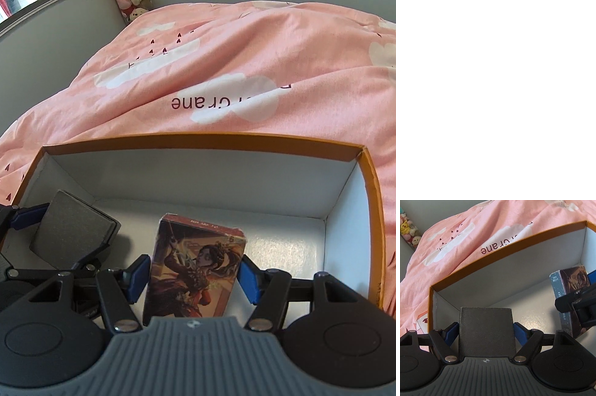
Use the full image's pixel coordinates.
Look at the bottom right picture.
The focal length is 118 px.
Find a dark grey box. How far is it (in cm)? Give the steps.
Location: (485, 340)
Opposite edges: (458, 334), (514, 330)
Size in the image = √((514 − 458)² + (334 − 330)²) = 56 px
Real size ≈ 6.4 cm
Depth = focal length × real size / size in the image = 118 × 6.4 / 56 = 13.5 cm
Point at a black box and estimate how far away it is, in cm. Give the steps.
Location: (486, 329)
Opposite edges: (459, 334), (514, 330)
Size in the image = √((514 − 459)² + (334 − 330)²) = 55 px
Real size ≈ 6.4 cm
Depth = focal length × real size / size in the image = 118 × 6.4 / 55 = 13.7 cm
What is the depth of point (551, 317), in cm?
18.2
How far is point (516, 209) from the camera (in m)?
0.287
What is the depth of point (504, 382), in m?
0.043
